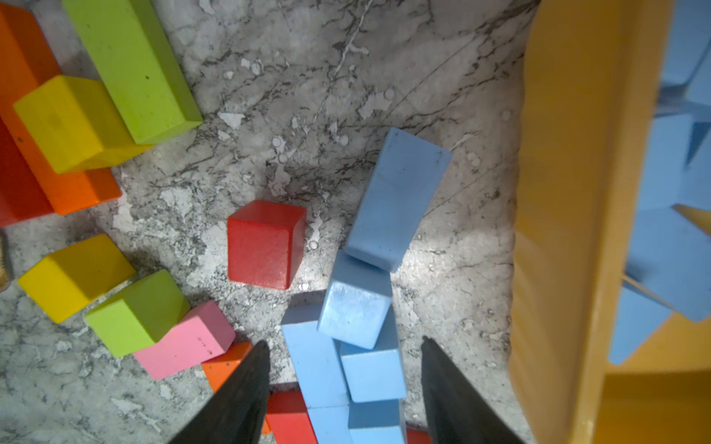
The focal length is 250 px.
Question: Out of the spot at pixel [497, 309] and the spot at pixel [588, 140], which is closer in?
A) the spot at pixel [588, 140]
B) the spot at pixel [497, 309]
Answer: A

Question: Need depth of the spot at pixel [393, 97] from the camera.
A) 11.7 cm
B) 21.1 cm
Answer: A

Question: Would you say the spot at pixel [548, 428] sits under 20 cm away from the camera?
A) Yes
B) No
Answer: A

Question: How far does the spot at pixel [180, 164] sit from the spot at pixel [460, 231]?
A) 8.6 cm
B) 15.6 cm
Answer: B

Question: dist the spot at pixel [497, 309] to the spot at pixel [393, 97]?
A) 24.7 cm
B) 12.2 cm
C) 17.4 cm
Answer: B

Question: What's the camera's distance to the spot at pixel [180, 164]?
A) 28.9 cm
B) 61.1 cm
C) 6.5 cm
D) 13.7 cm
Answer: D

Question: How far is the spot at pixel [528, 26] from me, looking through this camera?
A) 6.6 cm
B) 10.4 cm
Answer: B

